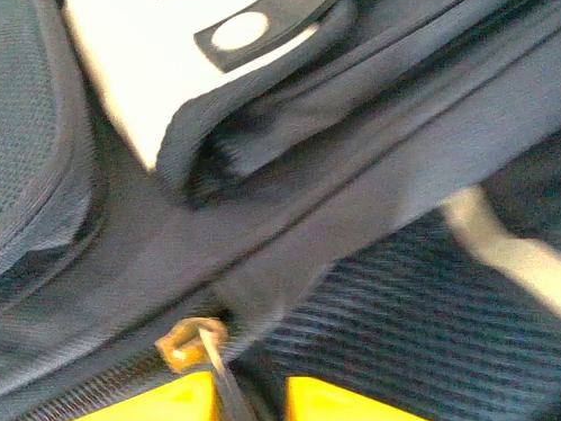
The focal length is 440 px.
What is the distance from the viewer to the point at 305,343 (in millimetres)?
117

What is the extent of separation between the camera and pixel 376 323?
118mm

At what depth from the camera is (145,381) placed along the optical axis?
0.121m

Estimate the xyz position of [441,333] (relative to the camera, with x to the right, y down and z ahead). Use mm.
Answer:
(41, 32, 115)

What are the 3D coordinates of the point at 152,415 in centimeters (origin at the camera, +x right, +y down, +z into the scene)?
(-2.1, 3.4, 7.0)

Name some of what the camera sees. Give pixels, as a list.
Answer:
- brass slider (184,342)

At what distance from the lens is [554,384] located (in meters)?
0.107

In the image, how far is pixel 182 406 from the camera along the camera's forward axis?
7.3 cm

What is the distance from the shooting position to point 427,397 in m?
0.109

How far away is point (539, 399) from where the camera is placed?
107mm

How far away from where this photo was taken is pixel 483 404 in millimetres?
107

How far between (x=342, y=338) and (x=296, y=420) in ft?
0.151

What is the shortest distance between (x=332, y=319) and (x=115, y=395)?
65 mm
